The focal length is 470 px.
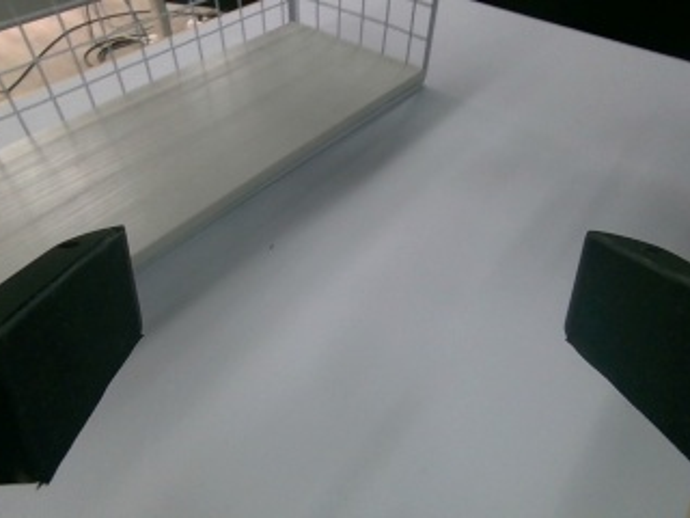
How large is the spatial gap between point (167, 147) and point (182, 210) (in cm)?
6.7

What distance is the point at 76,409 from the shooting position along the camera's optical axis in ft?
0.231

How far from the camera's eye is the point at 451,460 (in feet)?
0.635

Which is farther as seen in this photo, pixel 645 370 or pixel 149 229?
pixel 149 229

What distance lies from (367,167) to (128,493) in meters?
0.234

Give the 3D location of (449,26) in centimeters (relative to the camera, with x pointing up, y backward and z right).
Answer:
(23.6, -47.9, 10.6)

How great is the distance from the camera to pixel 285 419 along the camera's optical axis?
20.2cm

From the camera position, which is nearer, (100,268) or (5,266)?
(100,268)

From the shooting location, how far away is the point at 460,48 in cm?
44.6

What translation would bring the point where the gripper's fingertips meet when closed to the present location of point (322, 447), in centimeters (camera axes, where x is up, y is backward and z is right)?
(-7.6, -8.2, -1.4)

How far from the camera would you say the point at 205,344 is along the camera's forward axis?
0.737ft

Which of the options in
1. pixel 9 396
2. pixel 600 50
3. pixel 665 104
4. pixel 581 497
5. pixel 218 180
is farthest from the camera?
pixel 600 50

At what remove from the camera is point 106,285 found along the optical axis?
79mm

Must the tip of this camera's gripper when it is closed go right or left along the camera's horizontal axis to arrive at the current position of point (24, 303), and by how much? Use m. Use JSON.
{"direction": "left", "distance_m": 0.048}

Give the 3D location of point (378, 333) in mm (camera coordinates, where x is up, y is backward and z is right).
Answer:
(-37, -233, 16)

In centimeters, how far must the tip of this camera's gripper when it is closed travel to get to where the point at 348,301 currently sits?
13.5

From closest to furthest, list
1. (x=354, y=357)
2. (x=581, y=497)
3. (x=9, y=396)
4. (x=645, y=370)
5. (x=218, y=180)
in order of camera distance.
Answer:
(x=9, y=396) → (x=645, y=370) → (x=581, y=497) → (x=354, y=357) → (x=218, y=180)

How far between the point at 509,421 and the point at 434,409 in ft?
0.107

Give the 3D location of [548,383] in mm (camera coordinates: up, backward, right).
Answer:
(-57, -220, 94)

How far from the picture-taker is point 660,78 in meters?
0.417

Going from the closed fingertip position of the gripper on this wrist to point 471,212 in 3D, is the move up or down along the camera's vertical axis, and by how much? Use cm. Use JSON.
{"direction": "up", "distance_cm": 3.1}

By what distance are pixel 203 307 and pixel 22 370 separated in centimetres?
18.2

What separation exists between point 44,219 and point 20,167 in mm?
60

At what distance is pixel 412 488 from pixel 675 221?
0.241m

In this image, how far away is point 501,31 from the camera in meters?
0.474

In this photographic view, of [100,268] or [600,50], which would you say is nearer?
[100,268]

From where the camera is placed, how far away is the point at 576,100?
0.390 meters
